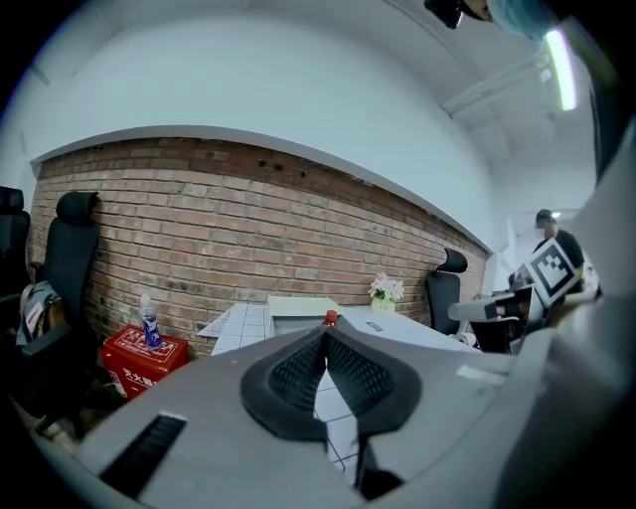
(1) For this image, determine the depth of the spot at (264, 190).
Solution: ~0.608 metres
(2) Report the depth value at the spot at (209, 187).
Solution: ~0.527 metres
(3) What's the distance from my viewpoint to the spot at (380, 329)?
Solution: ~0.531 metres
